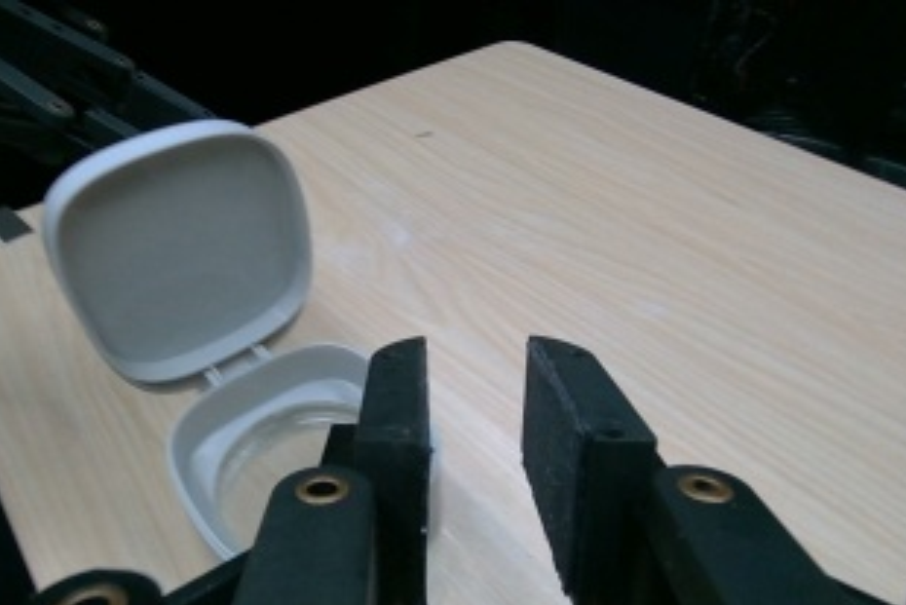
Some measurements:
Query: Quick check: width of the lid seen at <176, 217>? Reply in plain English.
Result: The breadth of the lid seen at <176, 217> is about 7.2 cm.
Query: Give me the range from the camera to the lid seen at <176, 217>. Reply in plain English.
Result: The lid seen at <176, 217> sits 18.3 cm from the camera.
